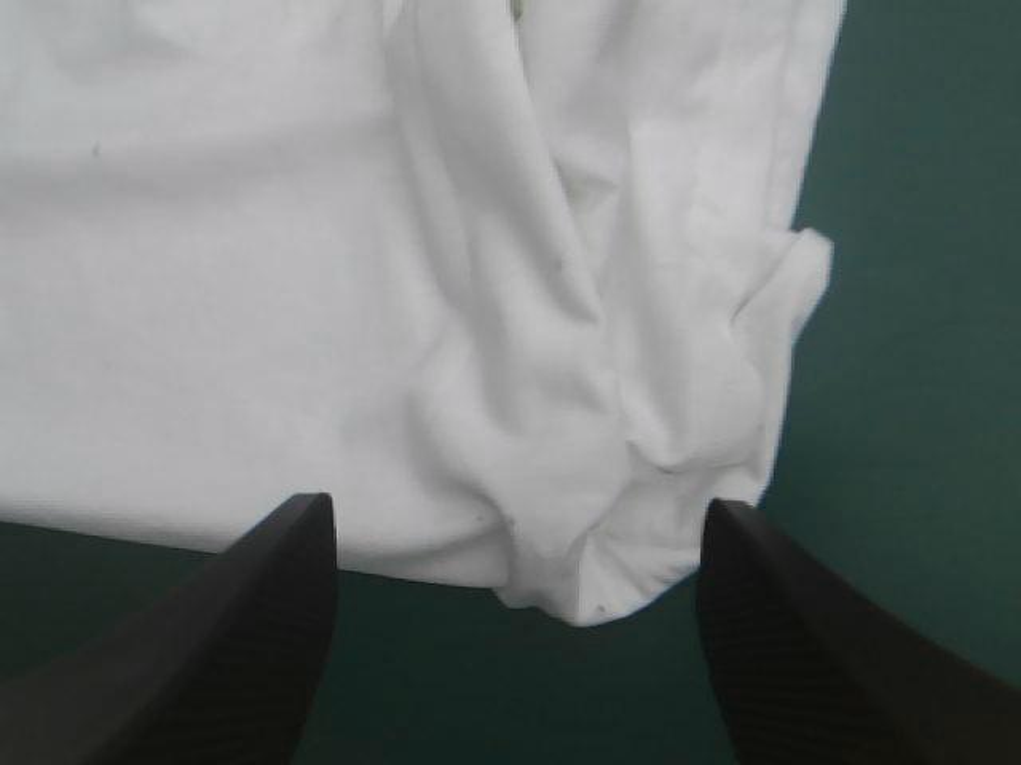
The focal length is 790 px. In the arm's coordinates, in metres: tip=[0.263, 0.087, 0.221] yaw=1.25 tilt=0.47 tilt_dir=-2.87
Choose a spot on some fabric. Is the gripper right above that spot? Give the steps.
Fabric: pixel (452, 266)
Going straight down, the gripper lands at: (629, 456)
Gap right in the picture ≈ -0.061 m
Gap up in the picture ≈ 0.063 m
Picture right, in the arm's axes = (cos(yaw), sin(yaw)) = (cos(1.25), sin(1.25)) = (0.315, 0.949)
Picture up, in the arm's axes = (-sin(yaw), cos(yaw)) = (-0.949, 0.315)
Move = gap right × picture right + gap up × picture up = -0.061 × (0.315, 0.949) + 0.063 × (-0.949, 0.315) = (-0.079, -0.038) m
Goal = tip + move = (0.263, 0.087) + (-0.079, -0.038) = (0.184, 0.049) m
Distance to move = √((-0.079)² + (-0.038)²) = 0.088 m
Lined up (within 0.02 m)? 0.088 ≥ 0.02, so no
